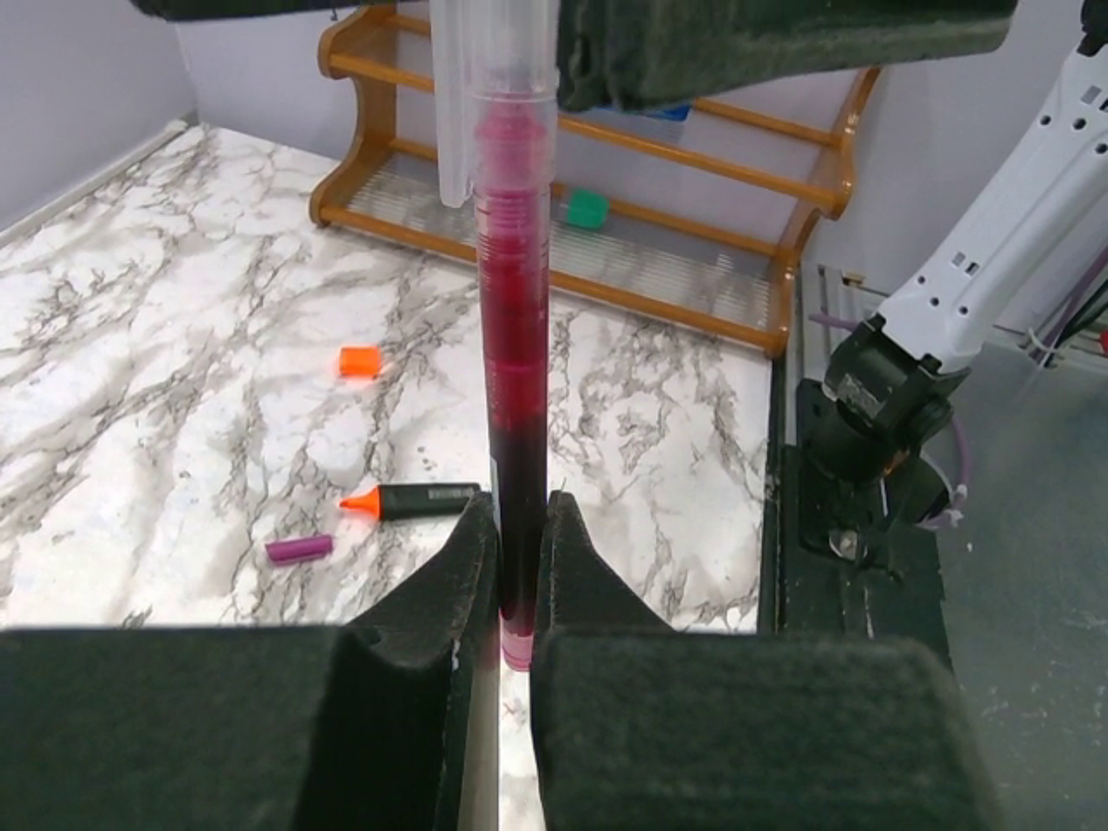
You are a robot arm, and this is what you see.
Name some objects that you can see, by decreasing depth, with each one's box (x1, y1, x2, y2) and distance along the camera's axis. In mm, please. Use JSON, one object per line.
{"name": "wooden rack", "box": [310, 5, 878, 357], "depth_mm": 752}
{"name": "green block", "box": [566, 190, 609, 230], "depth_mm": 751}
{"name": "black marker", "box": [339, 483, 481, 521], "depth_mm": 471}
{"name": "purple marker cap", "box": [265, 535, 332, 564], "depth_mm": 448}

